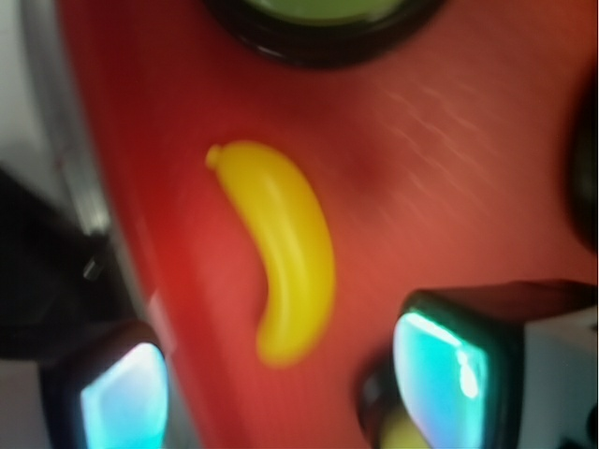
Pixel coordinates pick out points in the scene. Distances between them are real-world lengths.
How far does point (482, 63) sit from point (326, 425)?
17.7 cm

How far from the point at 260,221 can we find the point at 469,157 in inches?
3.00

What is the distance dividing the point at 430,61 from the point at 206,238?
0.103m

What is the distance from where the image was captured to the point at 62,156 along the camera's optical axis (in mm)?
119

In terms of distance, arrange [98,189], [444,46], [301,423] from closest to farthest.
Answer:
1. [444,46]
2. [98,189]
3. [301,423]

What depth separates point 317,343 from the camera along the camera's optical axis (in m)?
0.140

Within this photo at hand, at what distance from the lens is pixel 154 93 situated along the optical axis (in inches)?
4.23

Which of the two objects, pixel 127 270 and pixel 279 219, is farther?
pixel 127 270

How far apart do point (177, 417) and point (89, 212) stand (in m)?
0.117

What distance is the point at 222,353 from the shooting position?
5.88 inches

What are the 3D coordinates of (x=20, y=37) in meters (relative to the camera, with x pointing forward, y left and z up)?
(0.105, 0.103, 0.074)

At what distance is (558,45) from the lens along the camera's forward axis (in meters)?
0.089

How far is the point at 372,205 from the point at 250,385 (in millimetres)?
110

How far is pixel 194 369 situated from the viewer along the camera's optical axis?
151mm

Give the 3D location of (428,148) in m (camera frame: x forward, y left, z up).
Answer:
(0.106, -0.050, 0.028)

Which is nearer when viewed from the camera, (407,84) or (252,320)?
(407,84)

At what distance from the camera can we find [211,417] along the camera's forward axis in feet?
0.536

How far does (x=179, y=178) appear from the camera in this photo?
0.387 ft

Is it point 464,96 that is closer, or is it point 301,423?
point 464,96

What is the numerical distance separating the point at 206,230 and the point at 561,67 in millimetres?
140

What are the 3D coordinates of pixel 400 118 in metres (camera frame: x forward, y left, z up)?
(0.103, -0.039, 0.038)

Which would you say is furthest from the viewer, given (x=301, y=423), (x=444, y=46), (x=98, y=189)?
(x=301, y=423)

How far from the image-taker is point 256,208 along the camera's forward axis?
0.098m
